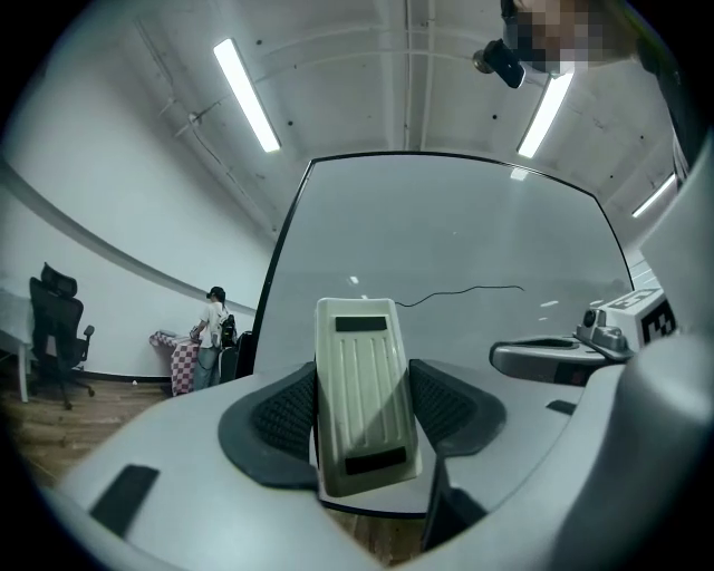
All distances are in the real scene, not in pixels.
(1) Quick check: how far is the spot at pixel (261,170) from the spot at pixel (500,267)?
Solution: distance from the spot at pixel (261,170) to the spot at pixel (500,267) is roughly 320.5 centimetres
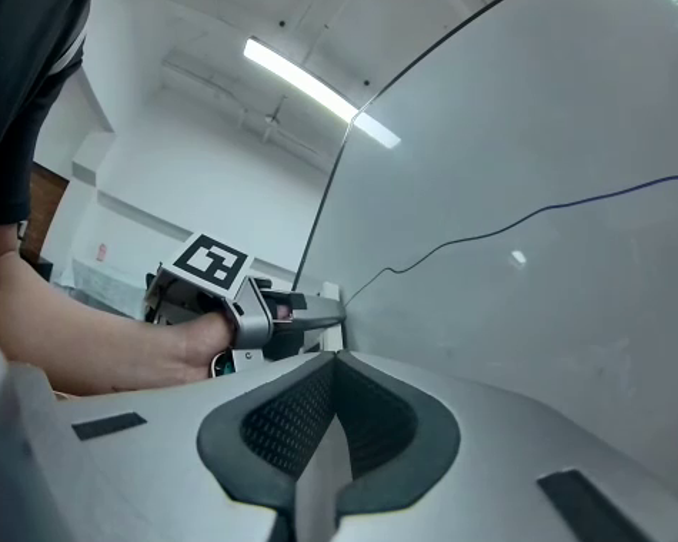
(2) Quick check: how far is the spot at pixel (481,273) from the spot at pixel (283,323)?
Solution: distance from the spot at pixel (481,273) to the spot at pixel (283,323) is roughly 17.1 centimetres
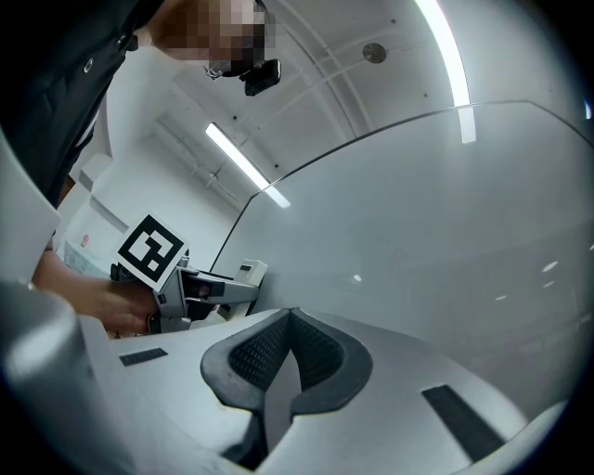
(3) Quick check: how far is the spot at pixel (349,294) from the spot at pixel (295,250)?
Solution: distance from the spot at pixel (349,294) to the spot at pixel (295,250) is roughly 12.4 centimetres
